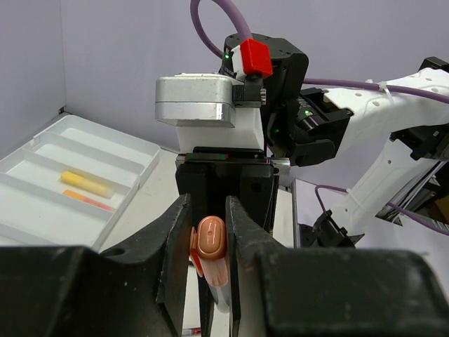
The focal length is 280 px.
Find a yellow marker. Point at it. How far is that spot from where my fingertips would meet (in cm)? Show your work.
Where the fingertips would meet: at (209, 202), depth ≈ 14.9 cm
Yellow marker: at (69, 178), depth ≈ 59.4 cm
Forward = object depth − fingertip depth = 59.4 − 14.9 = 44.5 cm
Right of the fingertips ≈ -32.1 cm
Down from the fingertips ≈ 0.0 cm
Distance = √(forward² + right² + down²) = √(44.5² + (-32.1)² + 0.0²) = 54.9 cm
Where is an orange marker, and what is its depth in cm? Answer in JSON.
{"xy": [67, 192], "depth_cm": 56.8}
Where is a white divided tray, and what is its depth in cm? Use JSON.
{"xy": [38, 215], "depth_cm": 52.5}
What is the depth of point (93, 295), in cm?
4.4
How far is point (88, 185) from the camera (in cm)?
59.8
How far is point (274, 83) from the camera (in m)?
0.22
